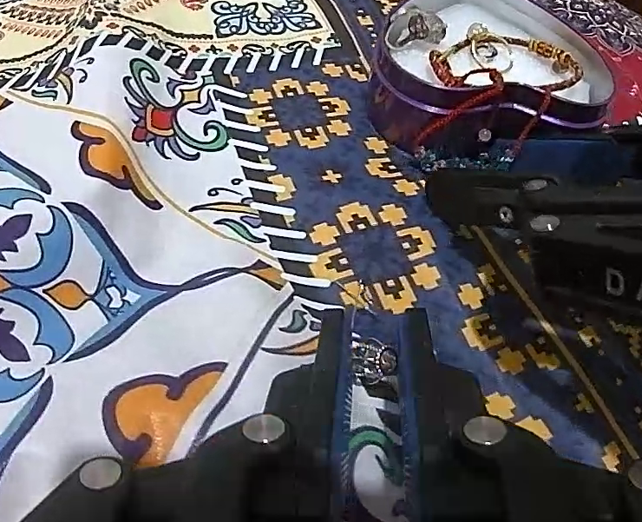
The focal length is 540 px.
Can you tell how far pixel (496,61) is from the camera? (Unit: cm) Its depth is about 20.3 cm.
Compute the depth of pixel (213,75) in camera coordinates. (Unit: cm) Around 20.6 cm.
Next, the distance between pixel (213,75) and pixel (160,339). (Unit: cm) That's roughly 12.5 cm.
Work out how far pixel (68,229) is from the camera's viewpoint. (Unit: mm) Its depth is about 130 mm.
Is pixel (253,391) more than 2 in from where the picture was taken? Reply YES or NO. YES.
